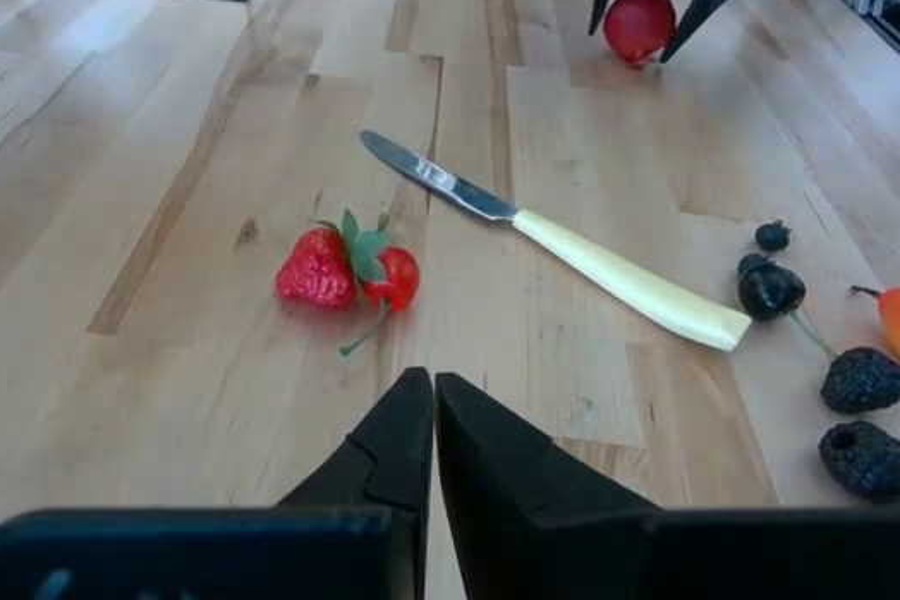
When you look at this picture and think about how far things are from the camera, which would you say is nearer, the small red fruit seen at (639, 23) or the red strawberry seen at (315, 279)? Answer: The nearer one is the red strawberry.
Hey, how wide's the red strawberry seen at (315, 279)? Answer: 2.9 centimetres
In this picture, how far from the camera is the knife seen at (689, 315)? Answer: Close to 23.0 centimetres.
